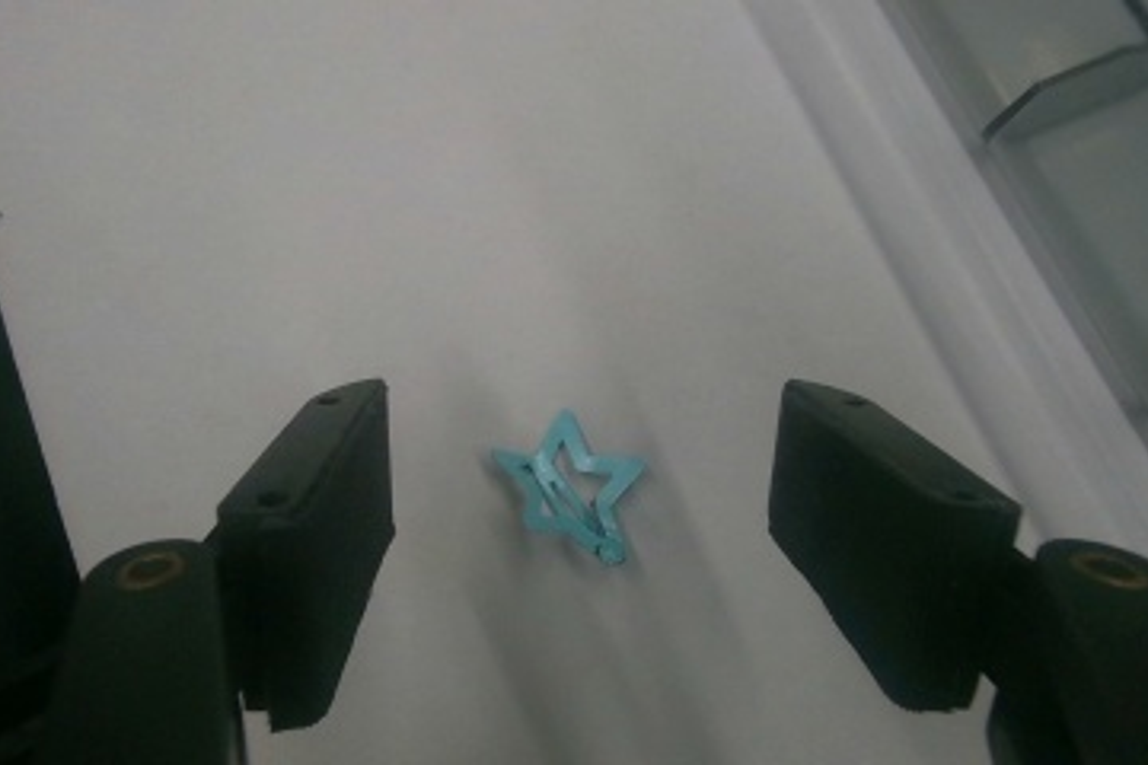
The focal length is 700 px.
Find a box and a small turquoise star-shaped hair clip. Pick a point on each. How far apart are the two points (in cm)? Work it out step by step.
Box: at (1095, 97), depth ≈ 14.2 cm
Small turquoise star-shaped hair clip: at (569, 505), depth ≈ 13.0 cm
Difference in the image plane ≈ 13.7 cm
Depth difference = 14.2 - 13.0 = 1.2 cm
Straight-line distance = √(difference in the image plane² + depth difference²) = √(13.7² + 1.2²) = 13.8 cm
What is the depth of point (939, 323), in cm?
13.5
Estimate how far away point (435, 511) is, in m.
0.132
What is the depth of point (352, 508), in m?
0.080
